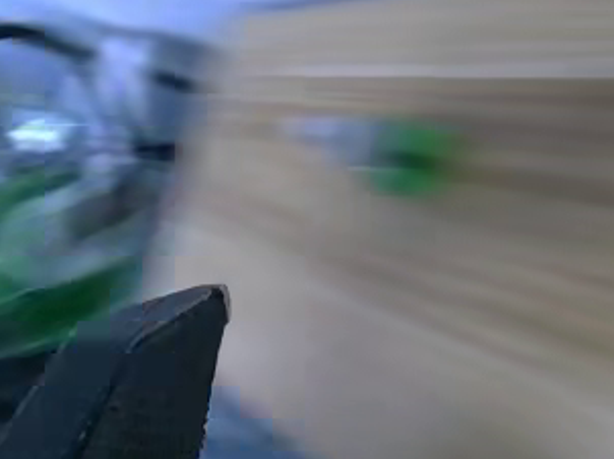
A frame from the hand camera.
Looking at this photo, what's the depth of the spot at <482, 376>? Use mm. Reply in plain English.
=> Close to 391 millimetres.
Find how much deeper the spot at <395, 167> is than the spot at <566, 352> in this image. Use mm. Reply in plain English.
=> Approximately 109 millimetres.
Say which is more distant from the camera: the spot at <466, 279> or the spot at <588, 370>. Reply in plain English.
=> My answer is the spot at <466, 279>.
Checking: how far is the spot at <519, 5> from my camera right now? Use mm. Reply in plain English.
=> Close to 417 millimetres.
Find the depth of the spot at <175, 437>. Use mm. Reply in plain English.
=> Around 85 millimetres.
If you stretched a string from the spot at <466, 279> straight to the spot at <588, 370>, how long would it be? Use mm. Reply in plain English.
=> About 96 millimetres, straight-line.
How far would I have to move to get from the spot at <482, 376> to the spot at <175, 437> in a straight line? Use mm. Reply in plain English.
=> It comes to 327 millimetres.
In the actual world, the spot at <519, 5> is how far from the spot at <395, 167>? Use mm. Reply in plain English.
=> The distance is about 114 millimetres.
